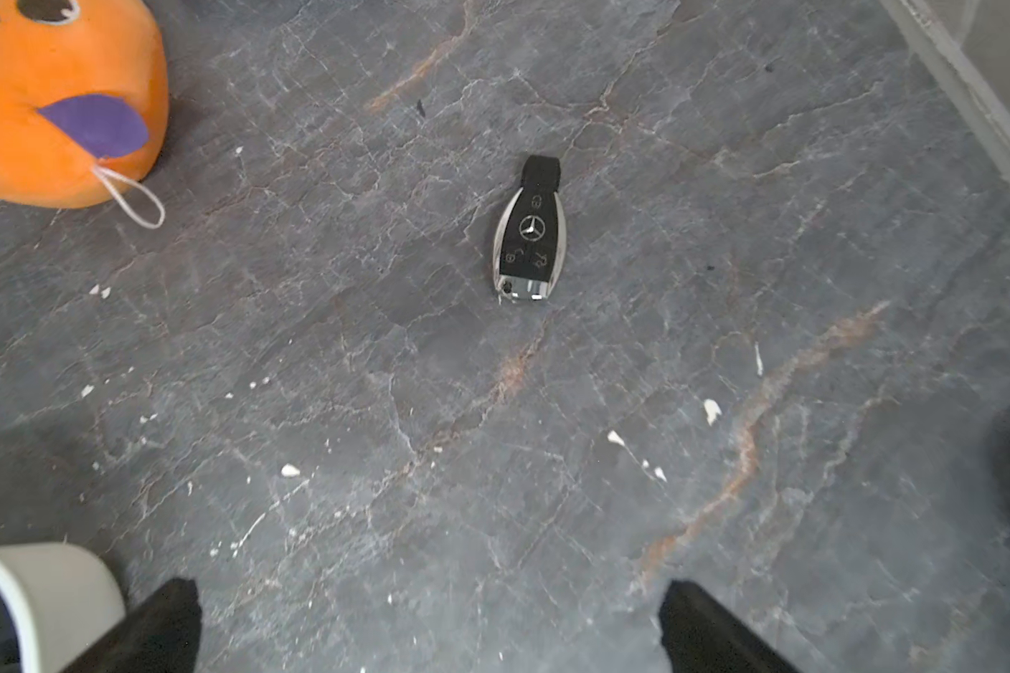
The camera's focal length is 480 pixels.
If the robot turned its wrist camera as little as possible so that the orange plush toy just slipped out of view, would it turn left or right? right
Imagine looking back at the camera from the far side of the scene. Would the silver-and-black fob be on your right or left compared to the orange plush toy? left
